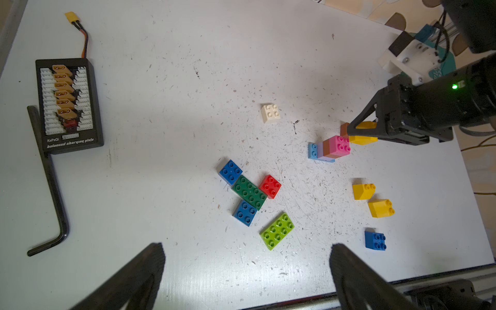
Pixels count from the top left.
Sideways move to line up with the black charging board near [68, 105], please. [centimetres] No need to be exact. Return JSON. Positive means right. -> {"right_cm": -27}
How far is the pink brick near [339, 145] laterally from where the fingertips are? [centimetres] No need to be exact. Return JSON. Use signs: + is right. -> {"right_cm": 18}
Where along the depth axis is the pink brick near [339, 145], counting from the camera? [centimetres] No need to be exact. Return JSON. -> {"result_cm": 34}
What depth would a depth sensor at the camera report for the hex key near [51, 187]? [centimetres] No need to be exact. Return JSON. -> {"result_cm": 25}
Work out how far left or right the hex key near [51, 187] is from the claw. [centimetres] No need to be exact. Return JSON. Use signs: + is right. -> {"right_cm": -29}
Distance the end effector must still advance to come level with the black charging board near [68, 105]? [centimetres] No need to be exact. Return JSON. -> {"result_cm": 21}
